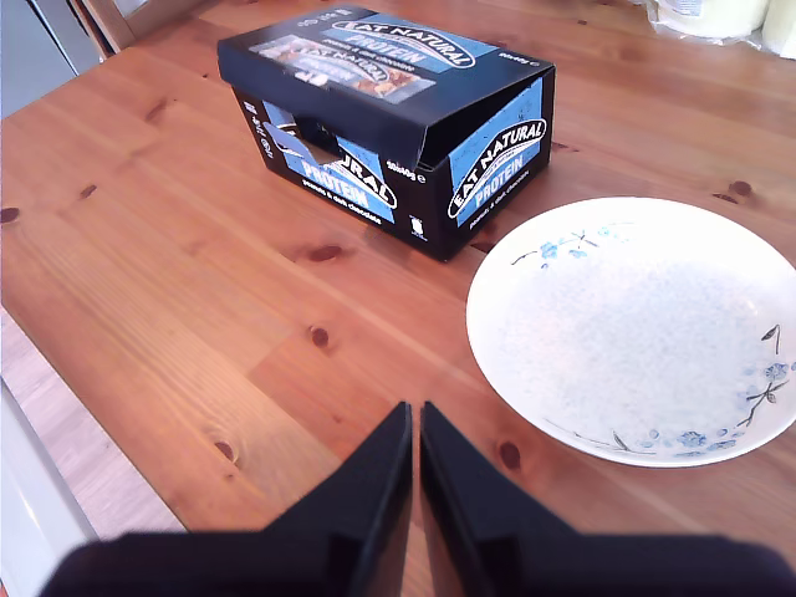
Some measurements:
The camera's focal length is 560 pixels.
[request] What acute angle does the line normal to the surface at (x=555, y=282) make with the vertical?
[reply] ~10°
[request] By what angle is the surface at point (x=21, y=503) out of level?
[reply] ~1°
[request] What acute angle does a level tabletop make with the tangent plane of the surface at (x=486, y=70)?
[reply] ~11°
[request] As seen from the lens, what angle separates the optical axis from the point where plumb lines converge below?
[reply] ~41°
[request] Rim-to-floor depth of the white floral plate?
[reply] ~2.9 cm
